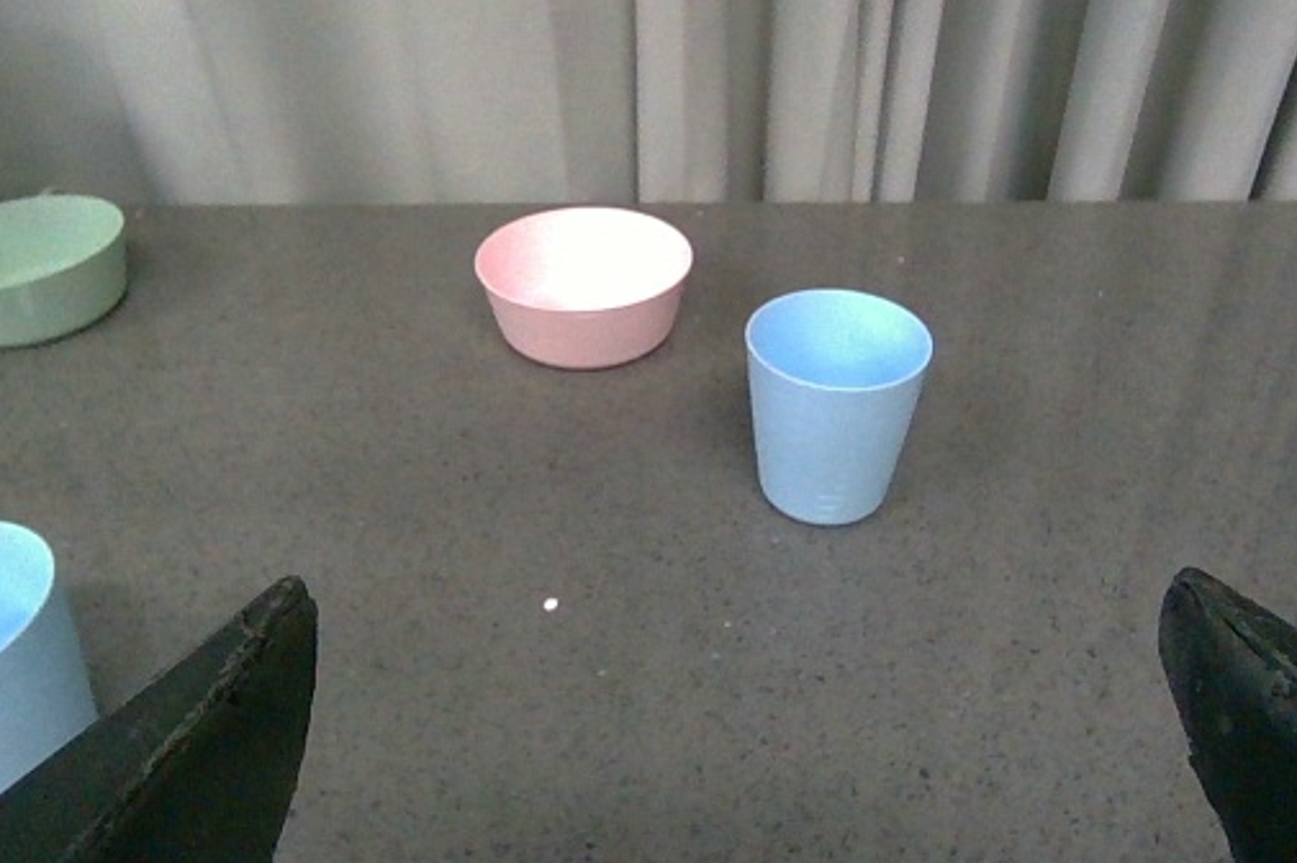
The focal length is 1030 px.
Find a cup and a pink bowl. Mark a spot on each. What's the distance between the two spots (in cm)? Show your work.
Cup: pixel (835, 358), depth ~ 47.3 cm
Pink bowl: pixel (584, 281), depth ~ 63.8 cm
Difference in the image plane ~ 13.6 cm
Depth difference = 63.8 - 47.3 = 16.5 cm
Straight-line distance = sqrt(difference in the image plane**2 + depth difference**2) = sqrt(13.6**2 + 16.5**2) = 21.4 cm
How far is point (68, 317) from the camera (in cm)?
60.1
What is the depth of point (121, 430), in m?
0.523
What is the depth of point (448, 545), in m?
0.448
